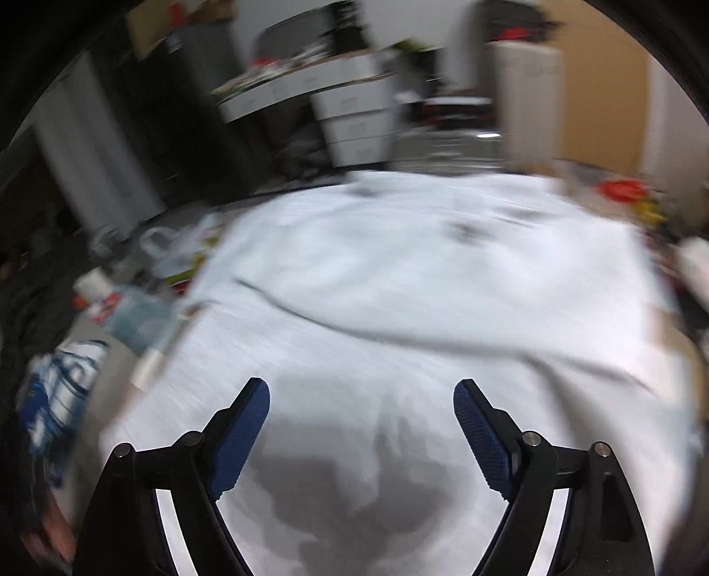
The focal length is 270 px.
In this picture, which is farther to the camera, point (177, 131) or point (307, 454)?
point (177, 131)

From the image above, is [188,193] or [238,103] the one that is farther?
[188,193]

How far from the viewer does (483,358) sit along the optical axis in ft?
0.60

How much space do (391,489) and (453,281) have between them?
16.4 centimetres

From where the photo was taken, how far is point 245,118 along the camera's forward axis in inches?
49.33

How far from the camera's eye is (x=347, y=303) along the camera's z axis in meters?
0.23

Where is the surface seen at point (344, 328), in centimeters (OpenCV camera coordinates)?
(-1.6, 1.8, 22.4)

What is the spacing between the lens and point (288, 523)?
0.431 feet

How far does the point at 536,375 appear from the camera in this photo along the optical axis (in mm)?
164

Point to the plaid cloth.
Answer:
[58, 399]

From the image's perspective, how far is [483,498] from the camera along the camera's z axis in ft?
0.38

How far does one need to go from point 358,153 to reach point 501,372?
1.38 m

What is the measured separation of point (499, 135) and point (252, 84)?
4.015ft

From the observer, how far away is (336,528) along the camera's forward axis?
12.7 centimetres

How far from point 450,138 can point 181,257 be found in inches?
42.14

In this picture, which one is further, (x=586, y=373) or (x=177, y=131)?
(x=177, y=131)

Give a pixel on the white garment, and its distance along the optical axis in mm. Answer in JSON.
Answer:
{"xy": [399, 288], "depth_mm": 226}

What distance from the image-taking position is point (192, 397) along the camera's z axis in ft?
0.68

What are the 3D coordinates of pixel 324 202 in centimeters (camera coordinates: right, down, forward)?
(-6.1, -15.8, 38.9)
